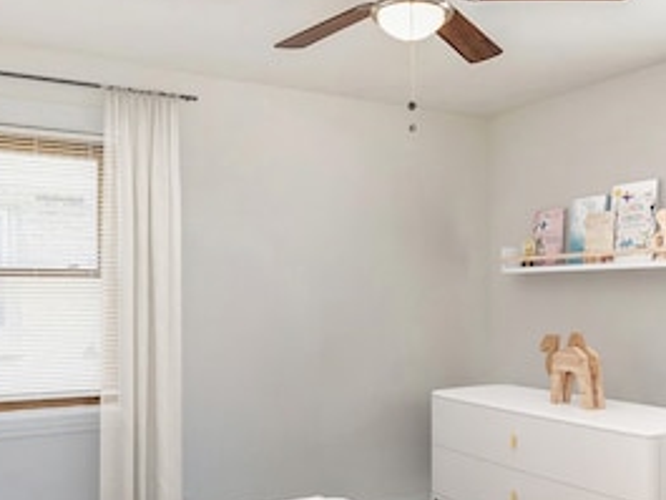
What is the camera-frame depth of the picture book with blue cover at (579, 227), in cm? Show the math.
Edges: (583, 196), (583, 253)
Real size across the view ≈ 31.8 cm
Apparent size = 253 - 196 = 57 px
Focal length ≈ 800 px
Distance from the camera = focal length · real size / apparent size = 800 · 31.8 / 57 = 446.3 cm
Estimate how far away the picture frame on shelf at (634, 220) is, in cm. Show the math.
Edges: (634, 181), (634, 253)
Real size across the view ≈ 37.2 cm
Apparent size = 253 - 181 = 72 px
Distance from the camera = focal length · real size / apparent size = 800 · 37.2 / 72 = 413.3 cm
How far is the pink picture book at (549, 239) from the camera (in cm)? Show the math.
Edges: (549, 208), (547, 264)
Real size across the view ≈ 32.0 cm
Apparent size = √((549 - 547)² + (264 - 208)²) = 56 px
Distance from the camera = focal length · real size / apparent size = 800 · 32.0 / 56 = 457.1 cm
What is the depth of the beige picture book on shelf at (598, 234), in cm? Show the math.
Edges: (598, 212), (598, 262)
Real size across the view ≈ 26.3 cm
Apparent size = 262 - 212 = 50 px
Distance from the camera = focal length · real size / apparent size = 800 · 26.3 / 50 = 420.8 cm
